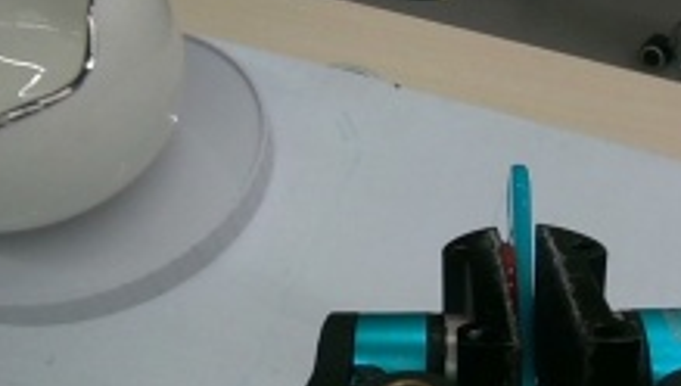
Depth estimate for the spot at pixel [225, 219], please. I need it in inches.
11.7

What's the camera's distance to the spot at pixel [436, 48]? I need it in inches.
16.1

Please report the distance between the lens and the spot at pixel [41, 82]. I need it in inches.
12.8

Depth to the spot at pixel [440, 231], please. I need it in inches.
11.8

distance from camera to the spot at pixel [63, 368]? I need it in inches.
10.7

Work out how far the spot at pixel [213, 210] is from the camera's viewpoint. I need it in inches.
11.8

